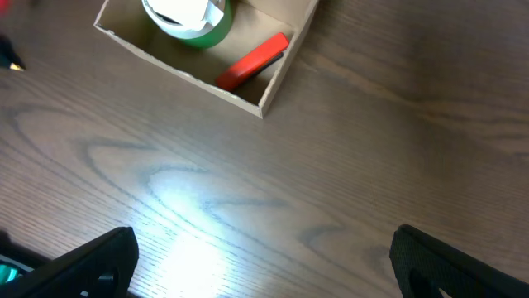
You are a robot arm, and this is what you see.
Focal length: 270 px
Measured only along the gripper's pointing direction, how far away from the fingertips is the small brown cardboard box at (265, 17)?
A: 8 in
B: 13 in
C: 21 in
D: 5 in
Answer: B: 13 in
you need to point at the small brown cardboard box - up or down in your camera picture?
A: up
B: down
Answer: A: up
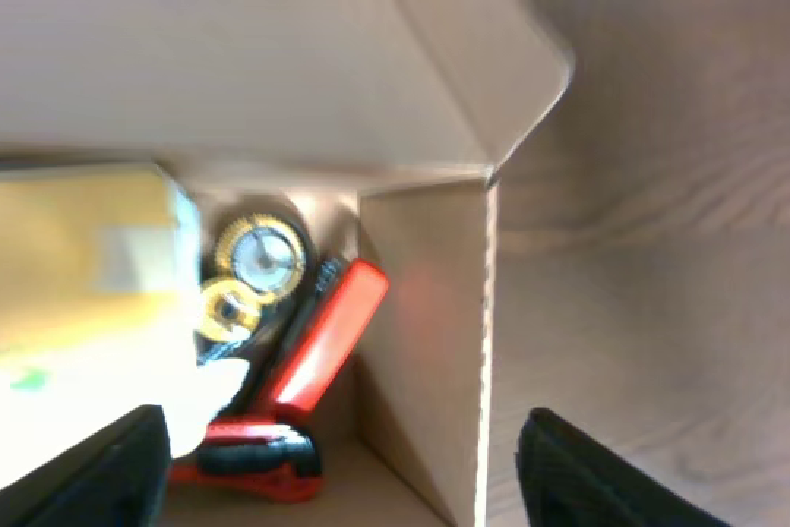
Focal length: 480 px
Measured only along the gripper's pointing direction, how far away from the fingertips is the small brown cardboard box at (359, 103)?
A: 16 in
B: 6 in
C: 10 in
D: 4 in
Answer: D: 4 in
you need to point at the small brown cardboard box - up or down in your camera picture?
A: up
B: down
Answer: A: up
